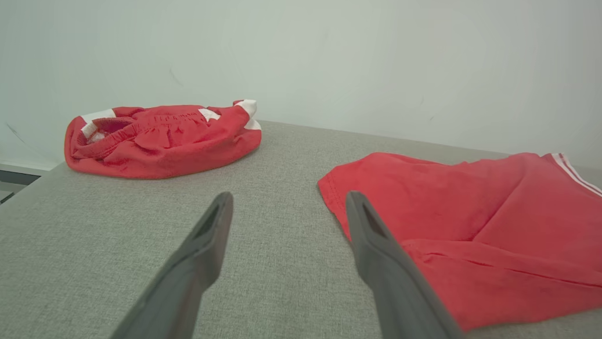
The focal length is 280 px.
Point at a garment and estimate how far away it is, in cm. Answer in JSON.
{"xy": [168, 141], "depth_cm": 30.6}
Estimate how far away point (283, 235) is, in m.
0.251
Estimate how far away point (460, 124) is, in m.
0.635
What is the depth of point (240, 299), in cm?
20.3
